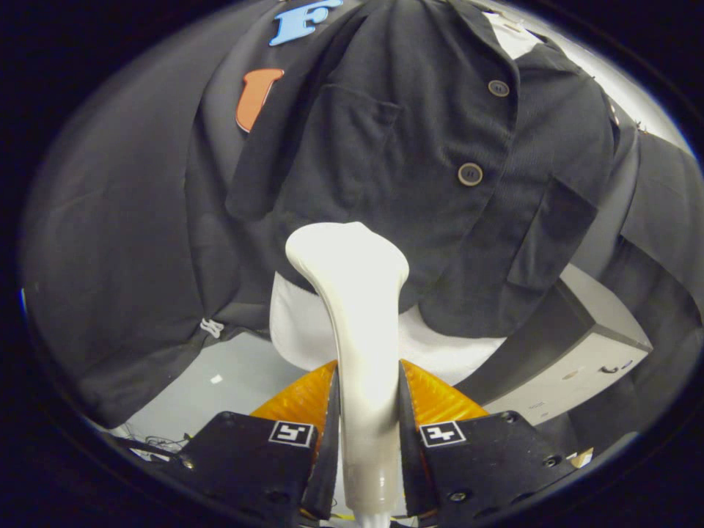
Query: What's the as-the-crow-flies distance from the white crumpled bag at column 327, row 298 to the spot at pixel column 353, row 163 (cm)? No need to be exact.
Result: white crumpled bag not found
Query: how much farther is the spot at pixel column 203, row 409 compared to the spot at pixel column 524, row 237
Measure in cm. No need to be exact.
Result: roughly 56 centimeters
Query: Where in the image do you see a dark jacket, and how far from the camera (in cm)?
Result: column 411, row 161, 19 centimeters
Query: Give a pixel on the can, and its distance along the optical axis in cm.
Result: can not found
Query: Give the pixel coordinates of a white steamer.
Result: column 356, row 323
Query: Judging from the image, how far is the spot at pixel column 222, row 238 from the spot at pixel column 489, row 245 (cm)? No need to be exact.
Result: roughly 87 centimeters
